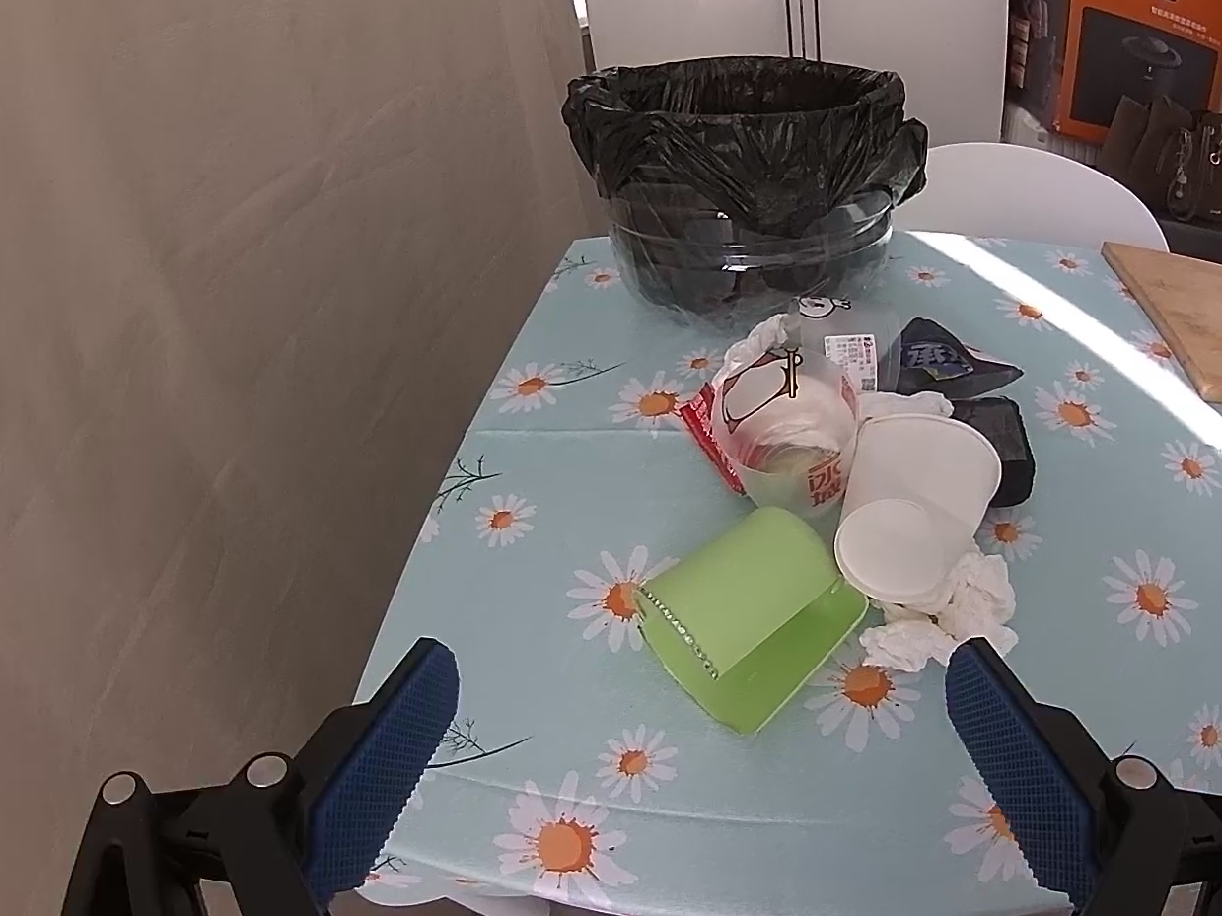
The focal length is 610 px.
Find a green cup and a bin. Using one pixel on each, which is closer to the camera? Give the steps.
Green cup: pixel (751, 612), depth ≈ 25.9 cm
Bin: pixel (751, 178), depth ≈ 34.5 cm
Depths: 25.9 < 34.5
Answer: green cup
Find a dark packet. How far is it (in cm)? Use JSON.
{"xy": [938, 356], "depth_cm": 32.8}
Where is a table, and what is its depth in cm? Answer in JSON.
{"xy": [543, 780], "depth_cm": 25.5}
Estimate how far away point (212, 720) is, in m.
0.35
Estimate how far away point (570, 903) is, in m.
0.22
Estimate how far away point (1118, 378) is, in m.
0.40
